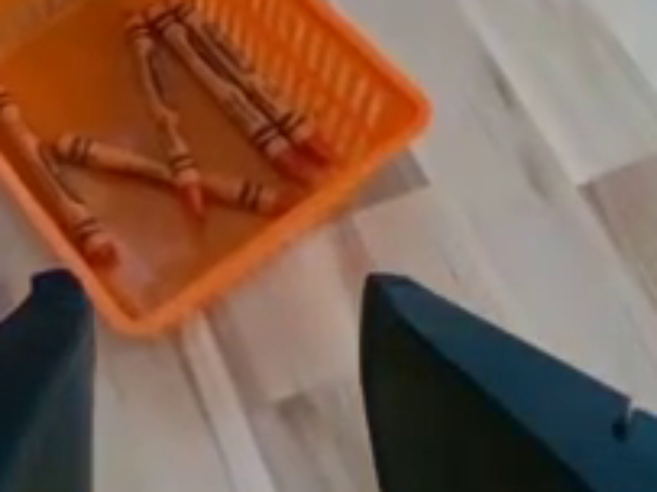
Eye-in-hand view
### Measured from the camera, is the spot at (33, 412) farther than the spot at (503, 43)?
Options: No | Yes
No

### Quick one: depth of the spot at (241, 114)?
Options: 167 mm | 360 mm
360 mm

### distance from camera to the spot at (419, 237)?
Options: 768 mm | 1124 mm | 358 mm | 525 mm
358 mm

